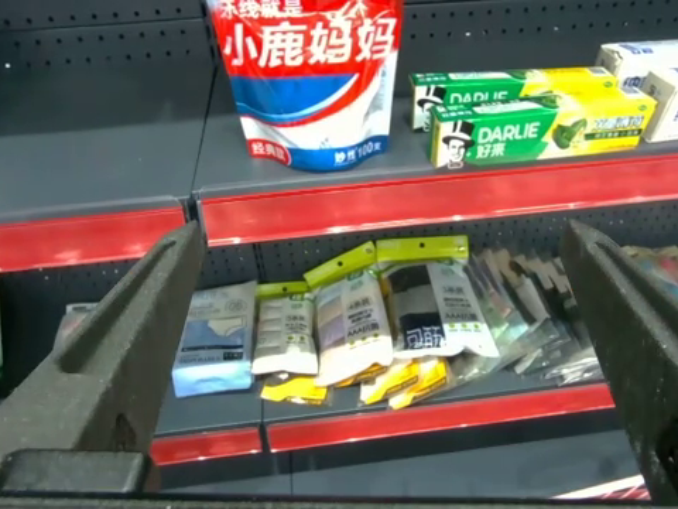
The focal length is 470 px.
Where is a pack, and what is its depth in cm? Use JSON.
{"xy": [308, 48], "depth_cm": 35.2}
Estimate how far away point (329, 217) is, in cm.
39.5
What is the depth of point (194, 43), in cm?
58.5
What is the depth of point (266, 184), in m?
0.387
